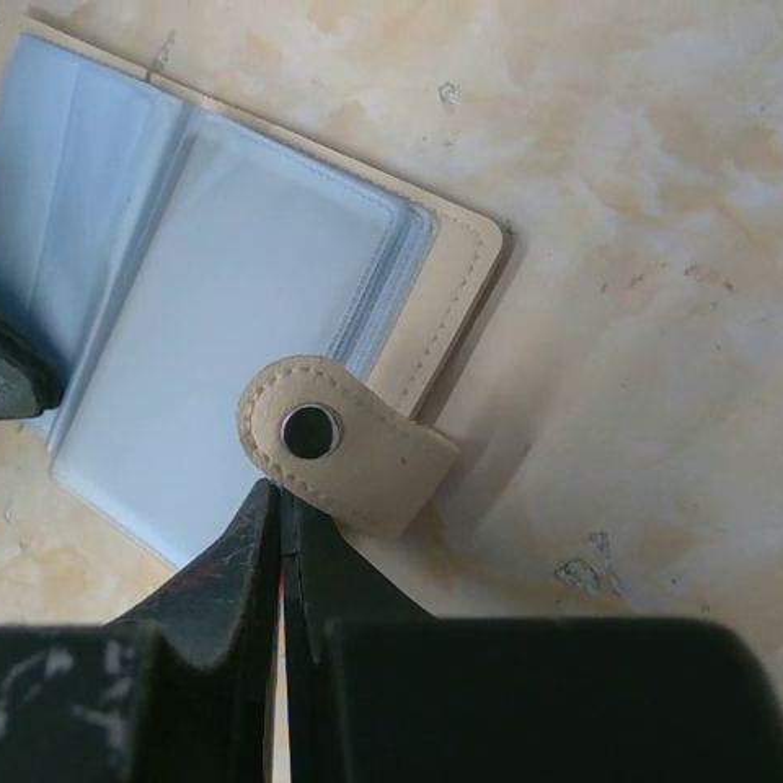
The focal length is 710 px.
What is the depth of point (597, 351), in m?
0.126
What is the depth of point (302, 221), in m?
0.157
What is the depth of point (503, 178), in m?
0.135
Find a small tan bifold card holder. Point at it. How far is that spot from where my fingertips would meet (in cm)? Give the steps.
Where the fingertips would meet: at (286, 494), depth ≈ 14.9 cm
Small tan bifold card holder: at (186, 248), depth ≈ 17.3 cm
Ahead = object depth − fingertip depth = 17.3 − 14.9 = 2.4 cm
Right of the fingertips ≈ -2.5 cm
Down from the fingertips ≈ -5.7 cm
Straight-line distance = √(ahead² + right² + down²) = √(2.4² + (-2.5)² + (-5.7)²) = 6.7 cm
